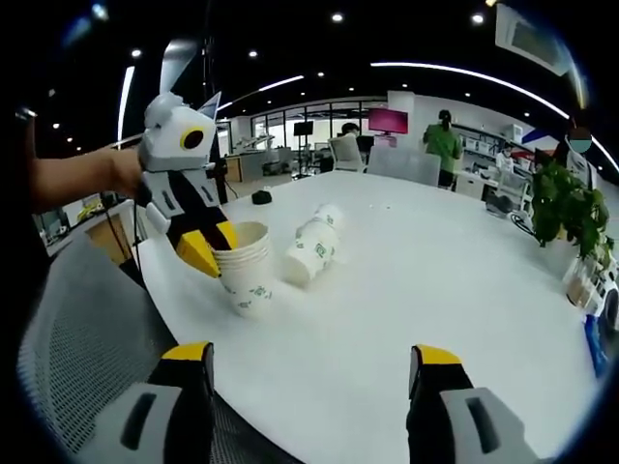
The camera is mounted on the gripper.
I'm trying to figure out if the spot at column 266, row 125 or the spot at column 409, row 332 is closer to the camera. Which? Format: JSON
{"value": "spot at column 409, row 332"}
How far back from the lens is the spot at column 401, row 268? Use centimeters. Format: JSON
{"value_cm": 32.0}
Which is the closer of the two, the spot at column 432, row 191 or the spot at column 155, row 155? Format: JSON
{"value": "spot at column 155, row 155"}
I'd like to know the distance between the spot at column 266, row 125 and the spot at column 401, row 268. Use centimeters. Format: JSON
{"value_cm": 599.7}
